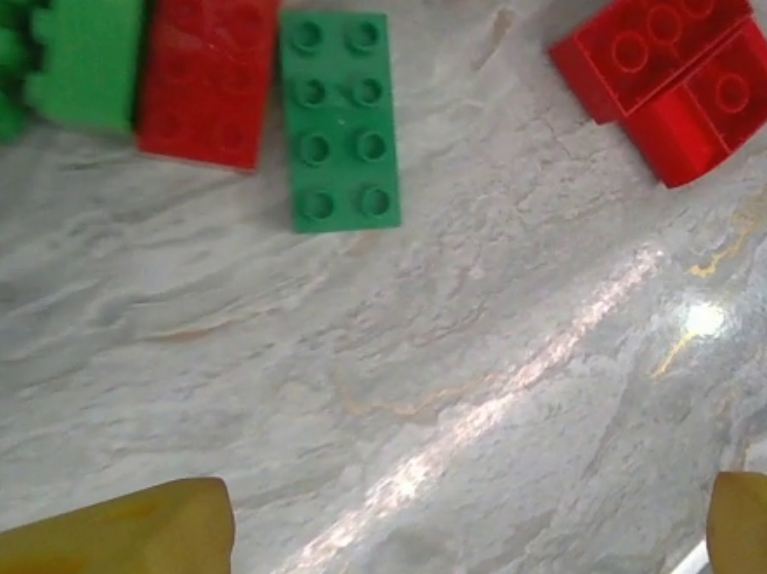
[request] In a pixel editor, which arrow, right or left, would you hold to drag a marker placed on the red brick located at 210,47 over to the green brick located at 342,120?
[reply] right
[request] If you flipped this picture across its horizontal axis, on which side of the green brick located at 342,120 would the red brick located at 210,47 be: right or left?
[reply] left
